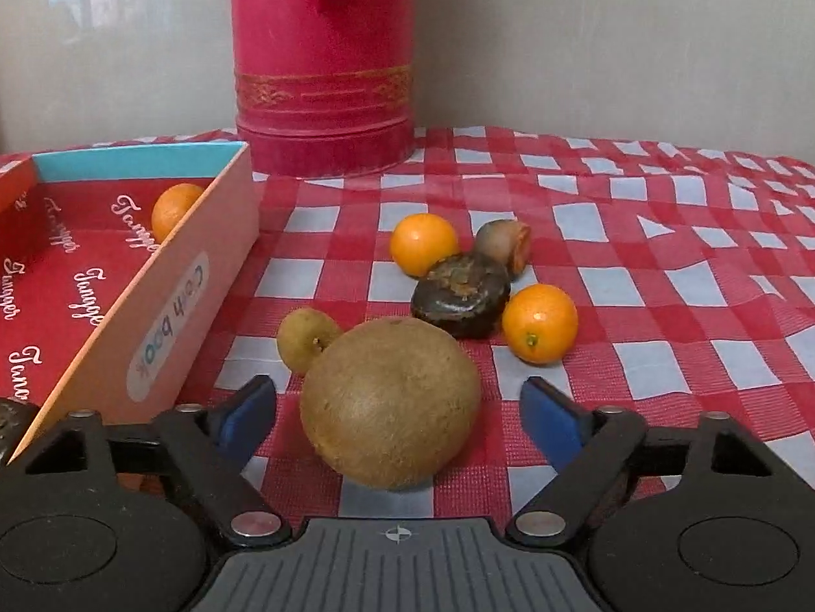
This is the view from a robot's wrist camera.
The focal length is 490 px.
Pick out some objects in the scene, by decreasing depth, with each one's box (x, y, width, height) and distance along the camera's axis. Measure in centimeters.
small orange fruit: [151, 183, 53, 61], 23.7 cm
small orange fruit: [390, 213, 70, 65], 23.2 cm
dark black-brown fruit: [410, 252, 100, 86], 19.8 cm
small orange fruit: [502, 284, 77, 81], 18.0 cm
round brown fruit: [276, 307, 67, 68], 17.5 cm
round brown fruit: [300, 317, 181, 172], 13.1 cm

